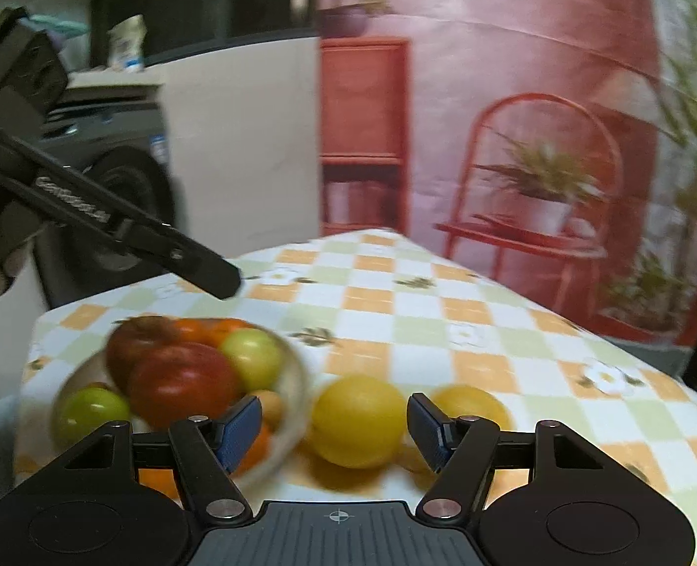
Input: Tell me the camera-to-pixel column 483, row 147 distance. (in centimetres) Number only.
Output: 73.8
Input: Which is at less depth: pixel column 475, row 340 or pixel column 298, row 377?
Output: pixel column 298, row 377
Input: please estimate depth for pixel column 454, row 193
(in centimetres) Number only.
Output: 79.6
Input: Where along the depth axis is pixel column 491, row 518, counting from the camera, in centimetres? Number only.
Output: 4.7
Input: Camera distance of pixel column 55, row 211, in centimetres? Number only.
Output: 10.4
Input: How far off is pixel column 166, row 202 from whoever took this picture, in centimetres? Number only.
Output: 111.6
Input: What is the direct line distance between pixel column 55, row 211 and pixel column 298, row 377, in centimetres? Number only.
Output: 18.5
